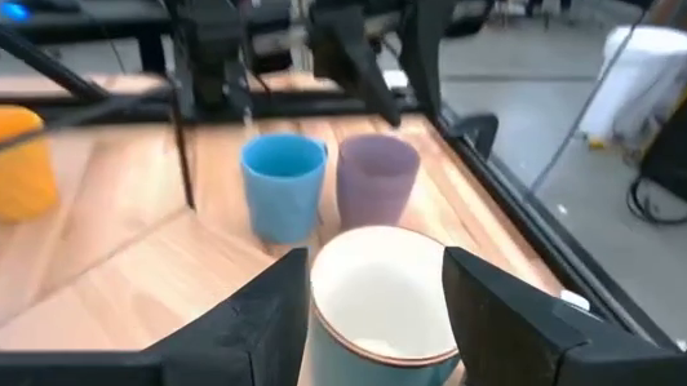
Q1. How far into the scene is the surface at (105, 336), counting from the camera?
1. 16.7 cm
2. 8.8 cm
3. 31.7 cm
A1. 3

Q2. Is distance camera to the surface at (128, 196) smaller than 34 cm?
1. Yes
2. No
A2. 2

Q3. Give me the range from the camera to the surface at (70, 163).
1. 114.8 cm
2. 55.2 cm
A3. 2

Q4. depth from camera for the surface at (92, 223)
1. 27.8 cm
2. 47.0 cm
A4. 2

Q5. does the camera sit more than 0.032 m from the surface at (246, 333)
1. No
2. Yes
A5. 2

